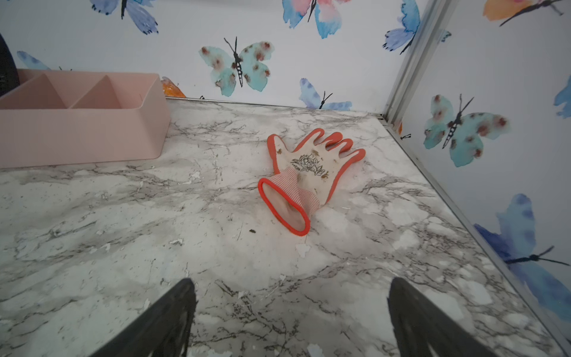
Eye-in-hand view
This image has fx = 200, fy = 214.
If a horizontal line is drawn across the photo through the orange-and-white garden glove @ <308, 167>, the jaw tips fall below it.
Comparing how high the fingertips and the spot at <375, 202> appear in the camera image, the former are lower.
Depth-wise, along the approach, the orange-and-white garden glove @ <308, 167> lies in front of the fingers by 18.9 centimeters.
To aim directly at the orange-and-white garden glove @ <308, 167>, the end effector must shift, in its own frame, down.
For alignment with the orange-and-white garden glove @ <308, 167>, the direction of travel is right.
